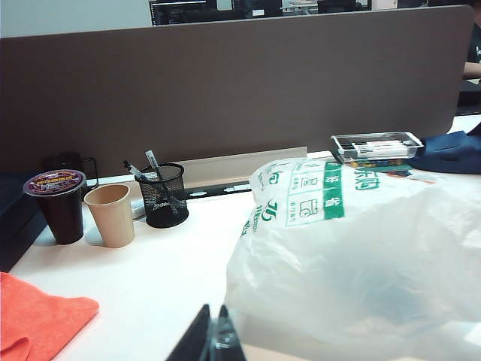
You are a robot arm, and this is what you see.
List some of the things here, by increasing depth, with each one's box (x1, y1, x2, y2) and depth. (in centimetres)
white plastic bag: [225, 159, 481, 343], 34.9 cm
red cloth: [0, 272, 98, 361], 43.7 cm
brown paper cup: [84, 184, 135, 248], 55.3 cm
pen: [123, 160, 148, 180], 62.0 cm
black mesh pen holder: [135, 163, 189, 228], 62.6 cm
pen: [145, 150, 178, 215], 67.3 cm
black mug: [41, 152, 98, 199], 75.6 cm
clear plastic box: [331, 132, 423, 162], 76.7 cm

